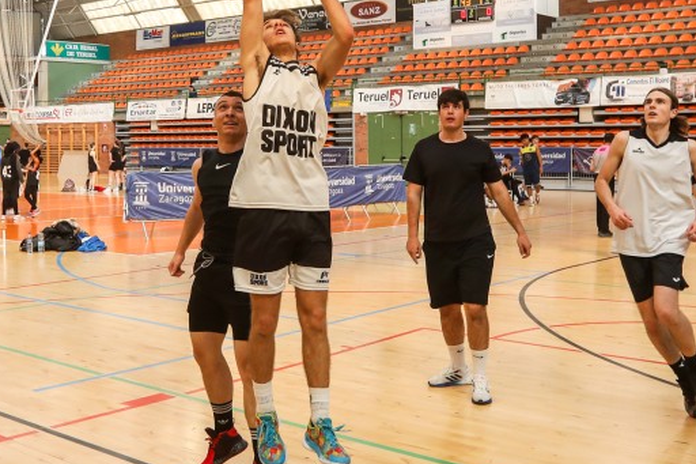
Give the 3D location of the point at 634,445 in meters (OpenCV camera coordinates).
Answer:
(1.29, 0.95, 3.85)

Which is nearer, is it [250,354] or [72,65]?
[250,354]

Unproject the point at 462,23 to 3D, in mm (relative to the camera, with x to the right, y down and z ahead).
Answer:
(3487, -6307, 25186)

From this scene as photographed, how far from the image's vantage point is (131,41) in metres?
38.4

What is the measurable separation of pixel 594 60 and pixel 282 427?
64.5 ft

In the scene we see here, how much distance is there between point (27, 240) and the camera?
38.6 ft

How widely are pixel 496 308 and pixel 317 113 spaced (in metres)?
4.30

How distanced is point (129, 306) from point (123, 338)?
4.23ft

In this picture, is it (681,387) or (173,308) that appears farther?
(173,308)

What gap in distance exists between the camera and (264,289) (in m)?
3.31

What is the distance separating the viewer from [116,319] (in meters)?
7.24

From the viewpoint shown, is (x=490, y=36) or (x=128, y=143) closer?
(x=490, y=36)

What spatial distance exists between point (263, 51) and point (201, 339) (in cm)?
121

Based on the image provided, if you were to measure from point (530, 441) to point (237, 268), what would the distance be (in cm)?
162

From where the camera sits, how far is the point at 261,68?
3340 millimetres

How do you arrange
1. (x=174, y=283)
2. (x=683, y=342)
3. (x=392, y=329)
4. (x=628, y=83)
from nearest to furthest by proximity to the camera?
1. (x=683, y=342)
2. (x=392, y=329)
3. (x=174, y=283)
4. (x=628, y=83)

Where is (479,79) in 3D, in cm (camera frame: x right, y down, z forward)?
(380, -440, 2413)

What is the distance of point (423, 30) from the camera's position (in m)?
26.0

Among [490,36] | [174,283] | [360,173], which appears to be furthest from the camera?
[490,36]

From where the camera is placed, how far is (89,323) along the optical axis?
7108 millimetres

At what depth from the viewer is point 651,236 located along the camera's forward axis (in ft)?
13.8

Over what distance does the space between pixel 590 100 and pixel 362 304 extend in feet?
49.1

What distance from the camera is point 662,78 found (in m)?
19.4
